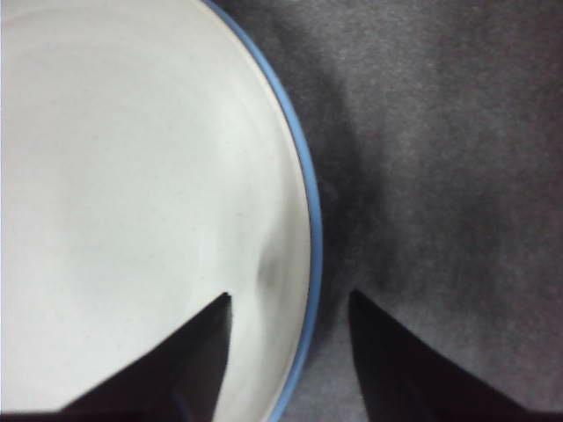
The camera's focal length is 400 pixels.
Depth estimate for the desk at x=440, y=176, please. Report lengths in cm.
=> about 13.2 centimetres
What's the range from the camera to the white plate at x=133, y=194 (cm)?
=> about 15.4 centimetres
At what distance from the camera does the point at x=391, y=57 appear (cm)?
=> about 13.9 centimetres
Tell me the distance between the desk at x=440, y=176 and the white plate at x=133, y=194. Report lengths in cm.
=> about 11.3 centimetres
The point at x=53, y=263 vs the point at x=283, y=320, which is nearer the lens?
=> the point at x=283, y=320
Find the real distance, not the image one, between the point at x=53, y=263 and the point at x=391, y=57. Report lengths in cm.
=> about 15.3 centimetres
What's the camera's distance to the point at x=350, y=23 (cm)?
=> about 14.3 centimetres
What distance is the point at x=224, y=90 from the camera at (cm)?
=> about 13.8 centimetres
